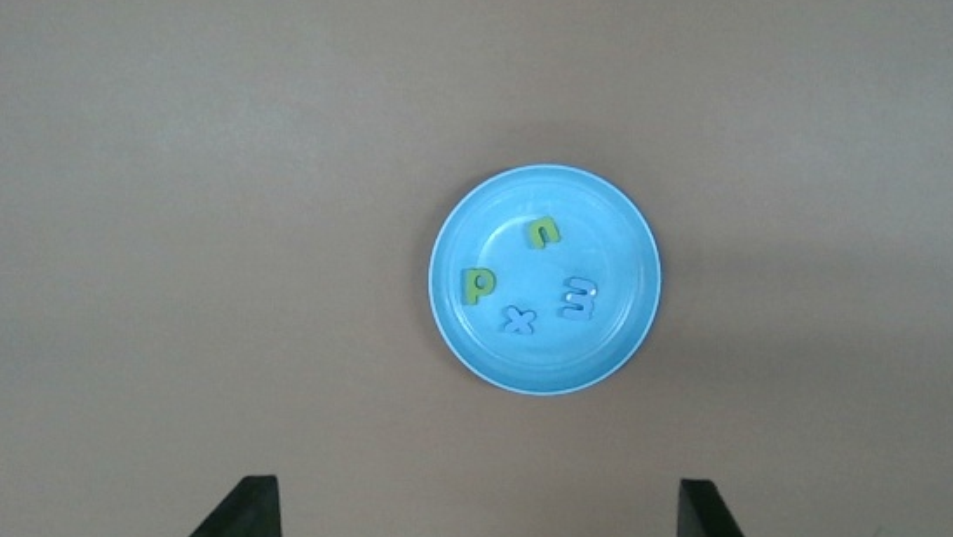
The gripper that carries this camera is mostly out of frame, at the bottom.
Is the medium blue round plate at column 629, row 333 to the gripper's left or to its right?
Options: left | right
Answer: right
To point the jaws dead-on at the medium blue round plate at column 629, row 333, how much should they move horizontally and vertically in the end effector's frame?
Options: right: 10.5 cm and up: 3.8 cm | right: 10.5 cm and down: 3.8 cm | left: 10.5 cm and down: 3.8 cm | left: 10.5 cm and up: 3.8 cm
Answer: right: 10.5 cm and down: 3.8 cm
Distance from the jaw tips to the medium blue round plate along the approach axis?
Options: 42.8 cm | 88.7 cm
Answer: 42.8 cm
